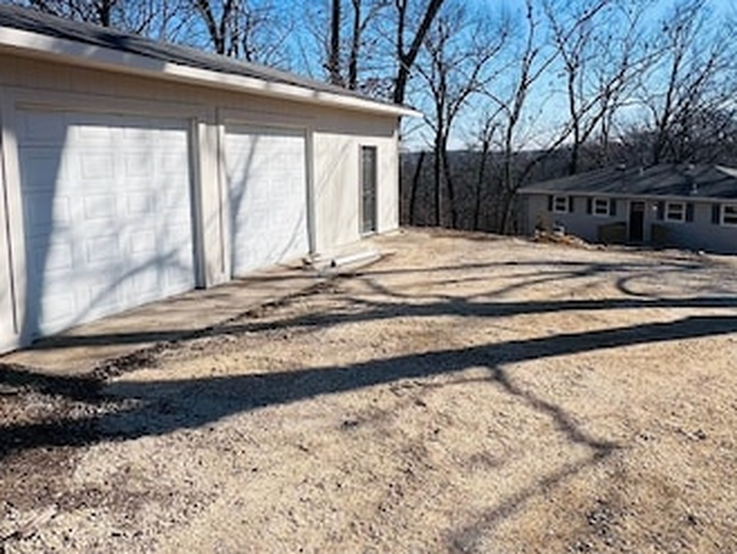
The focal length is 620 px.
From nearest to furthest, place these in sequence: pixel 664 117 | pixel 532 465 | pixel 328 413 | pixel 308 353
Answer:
1. pixel 532 465
2. pixel 328 413
3. pixel 308 353
4. pixel 664 117

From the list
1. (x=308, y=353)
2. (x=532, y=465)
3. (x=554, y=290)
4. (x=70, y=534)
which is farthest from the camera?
(x=554, y=290)

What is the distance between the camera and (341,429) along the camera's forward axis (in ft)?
12.2

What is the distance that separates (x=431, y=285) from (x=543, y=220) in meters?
20.0

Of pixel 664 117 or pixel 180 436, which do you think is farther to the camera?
pixel 664 117

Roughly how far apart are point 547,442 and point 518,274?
5.26 m

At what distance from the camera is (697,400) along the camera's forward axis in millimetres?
4198

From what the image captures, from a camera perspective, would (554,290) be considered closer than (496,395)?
No

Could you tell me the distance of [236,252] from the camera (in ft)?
26.6

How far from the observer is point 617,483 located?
10.4 feet

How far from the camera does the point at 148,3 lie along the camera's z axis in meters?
19.4

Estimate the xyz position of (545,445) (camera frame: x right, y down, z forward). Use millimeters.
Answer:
(937, 880, 3546)

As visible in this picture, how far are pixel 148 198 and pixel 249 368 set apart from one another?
9.01ft

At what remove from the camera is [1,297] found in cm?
494

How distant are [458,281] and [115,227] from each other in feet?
13.9

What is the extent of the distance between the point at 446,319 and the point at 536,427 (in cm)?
242

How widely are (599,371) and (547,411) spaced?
93 centimetres

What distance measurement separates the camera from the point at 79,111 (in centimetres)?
553

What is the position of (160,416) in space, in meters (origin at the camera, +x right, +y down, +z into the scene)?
(-1.30, 0.84, 3.86)

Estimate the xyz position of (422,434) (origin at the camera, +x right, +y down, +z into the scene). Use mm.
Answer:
(288, 864, 3660)

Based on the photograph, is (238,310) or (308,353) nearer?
(308,353)

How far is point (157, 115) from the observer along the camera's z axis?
21.2 feet

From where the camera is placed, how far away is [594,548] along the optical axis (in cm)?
264
